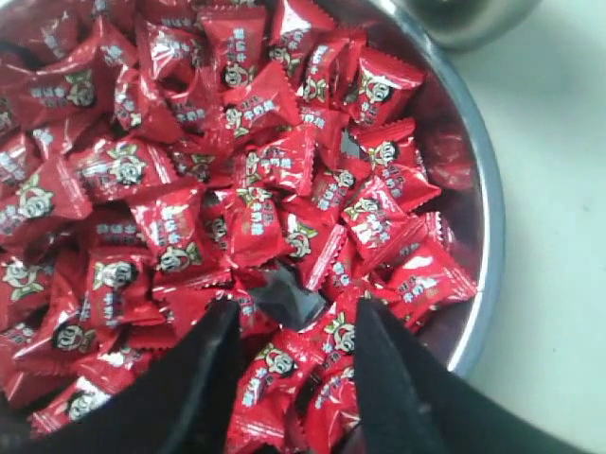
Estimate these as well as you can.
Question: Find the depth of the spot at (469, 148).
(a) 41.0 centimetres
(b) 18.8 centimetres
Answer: b

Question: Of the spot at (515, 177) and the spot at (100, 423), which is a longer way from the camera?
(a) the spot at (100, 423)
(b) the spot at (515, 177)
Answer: b

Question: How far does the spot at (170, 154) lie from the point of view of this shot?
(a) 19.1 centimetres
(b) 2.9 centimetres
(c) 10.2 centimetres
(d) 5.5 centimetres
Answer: a

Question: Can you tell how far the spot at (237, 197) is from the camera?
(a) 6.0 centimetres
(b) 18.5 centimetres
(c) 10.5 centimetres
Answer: b

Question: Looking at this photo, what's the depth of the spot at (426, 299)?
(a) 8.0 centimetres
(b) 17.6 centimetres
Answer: b

